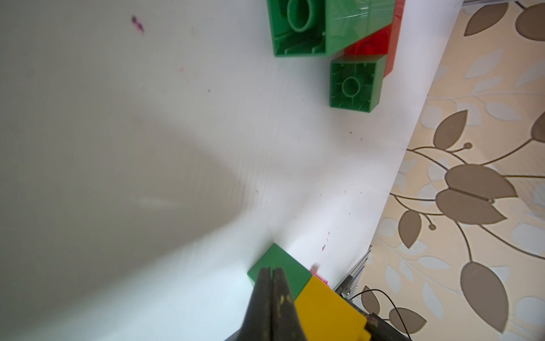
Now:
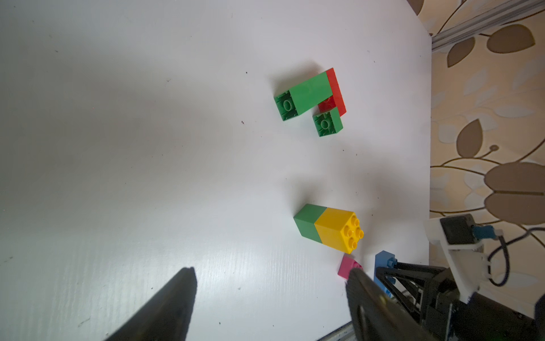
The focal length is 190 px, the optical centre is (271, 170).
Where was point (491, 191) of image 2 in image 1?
[447, 187]
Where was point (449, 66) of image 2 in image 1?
[466, 34]
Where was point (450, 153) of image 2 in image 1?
[426, 140]
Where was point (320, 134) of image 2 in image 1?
[333, 102]
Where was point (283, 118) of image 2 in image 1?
[278, 50]
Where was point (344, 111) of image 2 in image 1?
[390, 69]
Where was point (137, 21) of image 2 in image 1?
out of view
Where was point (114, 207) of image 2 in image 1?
out of view
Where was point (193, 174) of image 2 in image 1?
out of view
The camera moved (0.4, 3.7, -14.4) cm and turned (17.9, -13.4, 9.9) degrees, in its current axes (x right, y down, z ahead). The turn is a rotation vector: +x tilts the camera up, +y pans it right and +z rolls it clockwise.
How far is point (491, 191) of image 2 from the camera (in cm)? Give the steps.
In image 1: (447, 187)
Lens distortion: small
Corrected for the turn = (447, 187) rotated by (-17.9, 13.4, -9.9) degrees = (579, 218)
Disparity in x = 579 − 491 = 88 px
Pixels from centre = 579 − 271 = 308 px
Depth = (focal length × move right − pixels from centre × move ahead) ÷ disparity = (190 × 0.4 − 308 × (-14.4)) ÷ 88 = (76 − (-4435.2)) ÷ 88 = 4511.2 ÷ 88 = 51.3 cm
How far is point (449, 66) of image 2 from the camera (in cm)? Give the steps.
In image 1: (466, 34)
Lens distortion: small, but non-square pixels can throw off triangulation
Depth ≈ 62.7 cm
